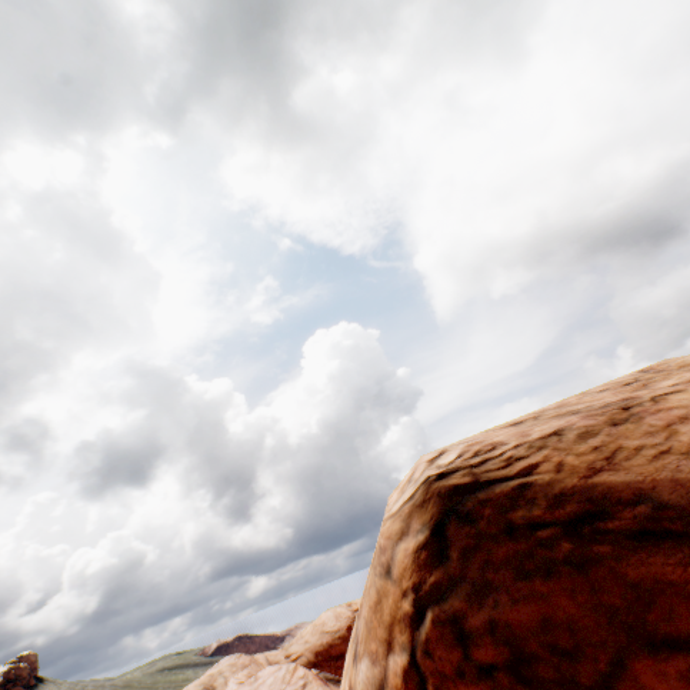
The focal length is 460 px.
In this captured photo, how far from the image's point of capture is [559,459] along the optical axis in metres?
5.24

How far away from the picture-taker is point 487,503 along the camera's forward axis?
15.5 ft

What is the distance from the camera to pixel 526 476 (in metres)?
4.96

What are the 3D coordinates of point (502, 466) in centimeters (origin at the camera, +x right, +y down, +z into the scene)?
(181, 143, 530)

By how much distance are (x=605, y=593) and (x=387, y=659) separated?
232 centimetres

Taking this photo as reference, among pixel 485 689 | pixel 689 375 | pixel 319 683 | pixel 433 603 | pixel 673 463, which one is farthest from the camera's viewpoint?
pixel 319 683

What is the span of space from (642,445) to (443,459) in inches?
90.2

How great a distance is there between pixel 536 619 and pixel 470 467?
174cm

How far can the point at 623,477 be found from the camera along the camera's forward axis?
15.1 ft

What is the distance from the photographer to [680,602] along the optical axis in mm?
3572

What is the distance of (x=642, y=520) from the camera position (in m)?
4.18

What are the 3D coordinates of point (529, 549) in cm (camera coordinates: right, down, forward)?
(171, 193, 427)

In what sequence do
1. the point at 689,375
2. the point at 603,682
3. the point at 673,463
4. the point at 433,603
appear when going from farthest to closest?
the point at 689,375 → the point at 673,463 → the point at 433,603 → the point at 603,682

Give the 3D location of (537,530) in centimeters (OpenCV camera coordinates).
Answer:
(182, 178, 434)

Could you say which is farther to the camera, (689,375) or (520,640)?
(689,375)

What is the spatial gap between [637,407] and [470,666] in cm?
421

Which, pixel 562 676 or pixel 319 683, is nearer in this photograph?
pixel 562 676

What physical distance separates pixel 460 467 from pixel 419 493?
0.63 metres

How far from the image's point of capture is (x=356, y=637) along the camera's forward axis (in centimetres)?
605

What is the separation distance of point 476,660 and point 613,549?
1546 millimetres

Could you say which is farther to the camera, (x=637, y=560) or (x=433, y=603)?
(x=433, y=603)

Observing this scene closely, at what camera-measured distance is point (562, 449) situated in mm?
5487

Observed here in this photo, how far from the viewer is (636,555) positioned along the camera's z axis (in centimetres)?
393
